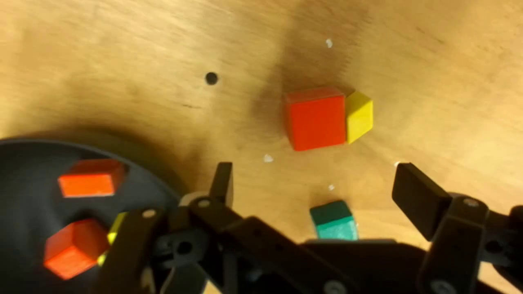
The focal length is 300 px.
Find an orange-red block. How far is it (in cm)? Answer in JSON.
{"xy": [75, 246], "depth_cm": 21.8}
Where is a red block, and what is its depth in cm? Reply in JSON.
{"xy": [315, 105], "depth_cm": 19.8}
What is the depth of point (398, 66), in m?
0.222
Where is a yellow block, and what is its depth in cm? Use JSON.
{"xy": [358, 102], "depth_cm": 21.5}
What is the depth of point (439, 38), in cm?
21.6
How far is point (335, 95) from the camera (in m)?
0.200
